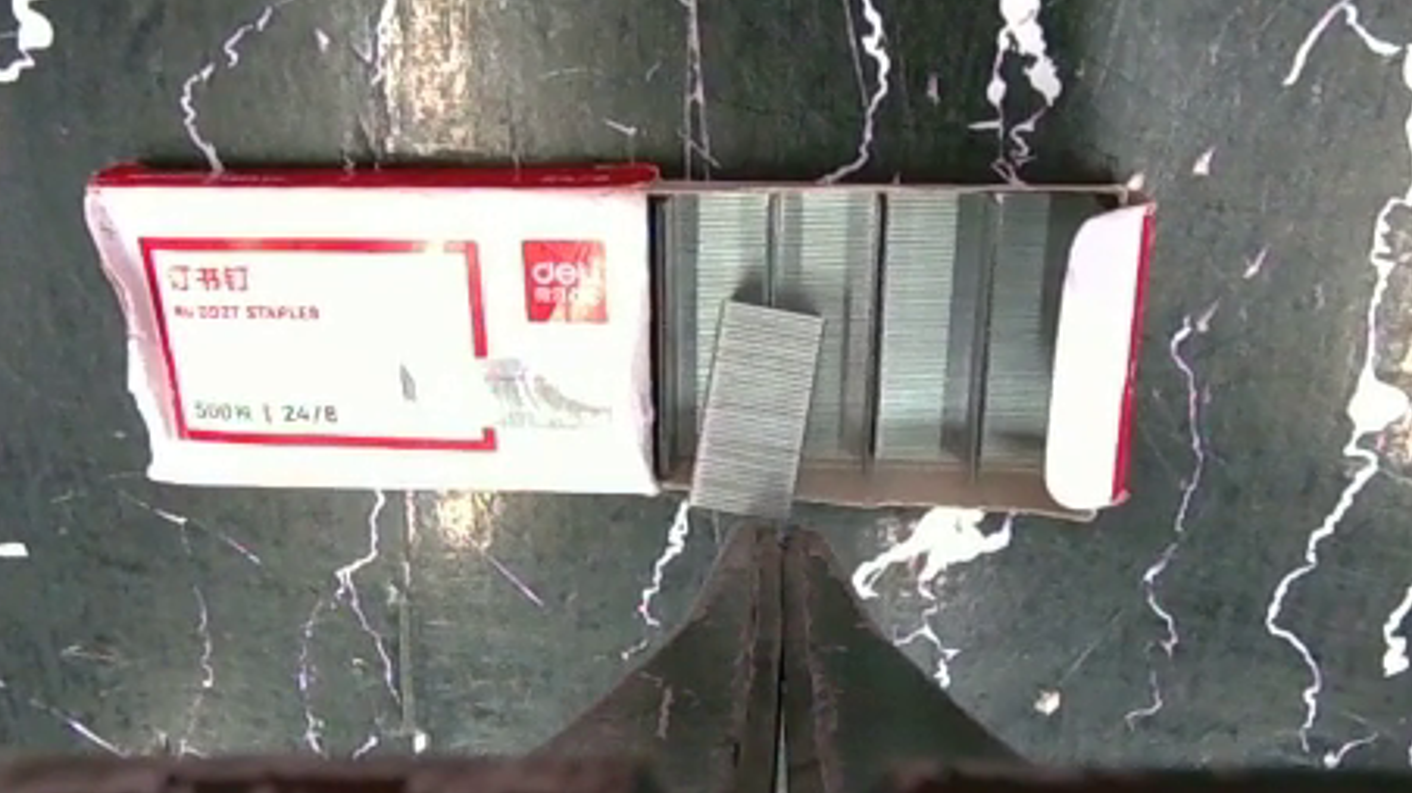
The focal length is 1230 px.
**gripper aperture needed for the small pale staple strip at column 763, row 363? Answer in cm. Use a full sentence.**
Width-wise, the small pale staple strip at column 763, row 363 comes in at 1.3cm.

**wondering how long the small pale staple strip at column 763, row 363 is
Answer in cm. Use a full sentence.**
Physically, the small pale staple strip at column 763, row 363 is about 2.6cm in length.

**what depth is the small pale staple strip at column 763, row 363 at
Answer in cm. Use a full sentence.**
The image puts the small pale staple strip at column 763, row 363 at a depth of 14.8cm.

